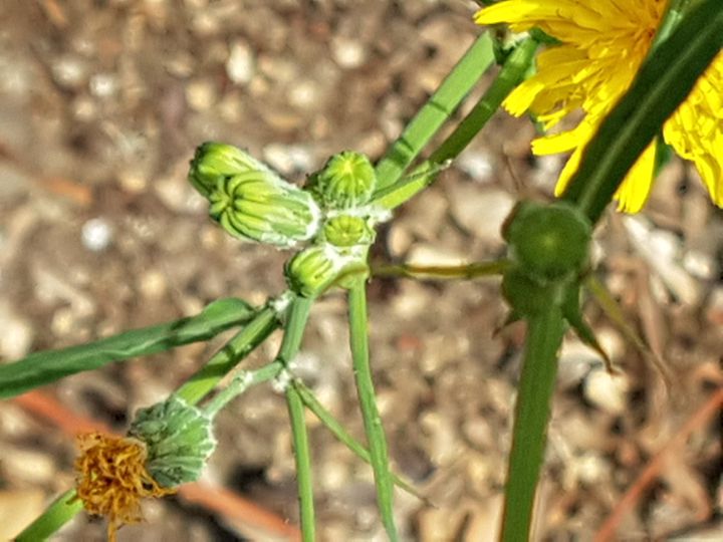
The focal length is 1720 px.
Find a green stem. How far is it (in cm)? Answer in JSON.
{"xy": [371, 407], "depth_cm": 21.6}
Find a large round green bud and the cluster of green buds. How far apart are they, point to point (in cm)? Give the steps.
Large round green bud: at (264, 209), depth ≈ 21.4 cm
Cluster of green buds: at (295, 211), depth ≈ 21.6 cm
Offset in the image plane ≈ 0.4 cm
Depth offset = 21.6 - 21.4 = 0.2 cm
Total distance = √(offset in the image plane² + depth offset²) = √(0.4² + 0.2²) = 0.4 cm
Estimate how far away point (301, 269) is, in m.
0.215
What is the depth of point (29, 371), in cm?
21.9
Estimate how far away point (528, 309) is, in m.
0.153
